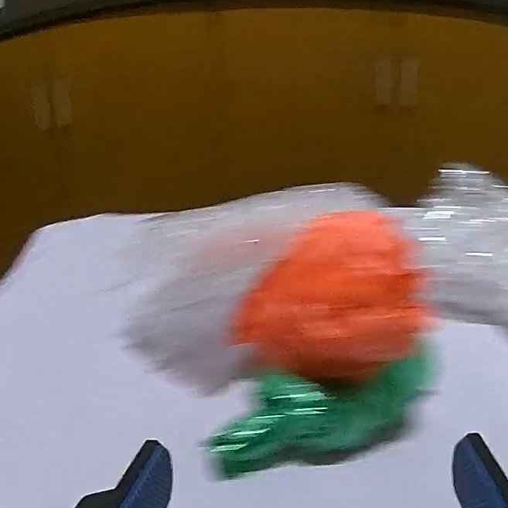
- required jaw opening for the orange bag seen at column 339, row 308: 63 mm.
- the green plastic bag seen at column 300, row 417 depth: 195 mm.
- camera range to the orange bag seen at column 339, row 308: 171 mm.
